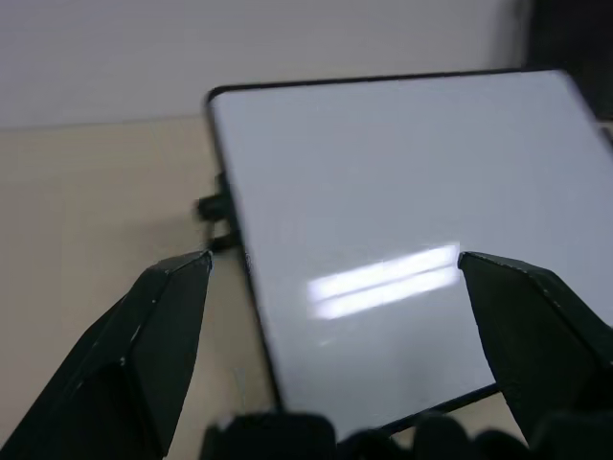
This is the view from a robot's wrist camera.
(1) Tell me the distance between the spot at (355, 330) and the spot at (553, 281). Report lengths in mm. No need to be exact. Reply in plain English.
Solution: I'd say 113 mm.
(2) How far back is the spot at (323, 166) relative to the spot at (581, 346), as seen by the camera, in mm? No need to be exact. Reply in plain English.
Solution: Around 147 mm deeper.
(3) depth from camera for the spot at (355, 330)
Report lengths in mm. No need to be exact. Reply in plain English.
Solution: It's roughly 178 mm from the lens.
